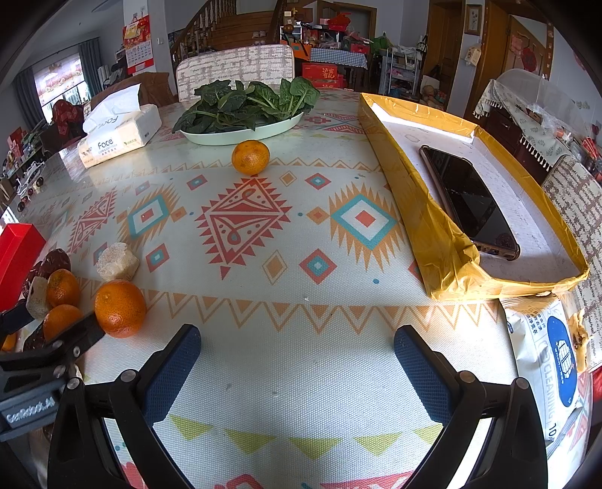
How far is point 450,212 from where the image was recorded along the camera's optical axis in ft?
0.52

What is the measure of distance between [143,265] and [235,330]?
0.293ft

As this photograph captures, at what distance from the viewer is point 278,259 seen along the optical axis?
0.14 metres

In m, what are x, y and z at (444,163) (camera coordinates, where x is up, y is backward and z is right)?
(0.108, -0.204, 0.165)

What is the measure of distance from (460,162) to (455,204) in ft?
0.35

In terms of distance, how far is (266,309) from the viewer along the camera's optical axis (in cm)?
12.5

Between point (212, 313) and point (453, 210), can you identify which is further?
point (453, 210)

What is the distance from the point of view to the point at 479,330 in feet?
0.36

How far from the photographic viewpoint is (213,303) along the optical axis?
0.415 feet

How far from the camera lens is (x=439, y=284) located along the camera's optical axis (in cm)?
11.2

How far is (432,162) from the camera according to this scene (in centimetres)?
20.2

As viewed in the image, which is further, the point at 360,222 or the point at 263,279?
the point at 360,222

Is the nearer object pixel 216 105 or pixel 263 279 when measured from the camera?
pixel 263 279

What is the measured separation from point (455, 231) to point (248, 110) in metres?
0.23

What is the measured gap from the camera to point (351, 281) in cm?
13.5

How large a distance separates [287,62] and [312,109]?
473 millimetres

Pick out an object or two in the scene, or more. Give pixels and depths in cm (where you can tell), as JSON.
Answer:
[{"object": "yellow-edged box", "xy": [444, 248], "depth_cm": 10.7}, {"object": "wipes packet", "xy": [546, 361]}, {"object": "phone", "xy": [467, 199], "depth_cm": 16.7}, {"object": "patterned table", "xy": [263, 245], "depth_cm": 15.2}, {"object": "lone tangerine", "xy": [250, 157], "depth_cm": 17.9}, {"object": "tissue pack", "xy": [120, 135], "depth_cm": 23.6}]

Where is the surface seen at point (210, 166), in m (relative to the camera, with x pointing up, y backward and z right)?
(0.098, -0.216, -0.090)
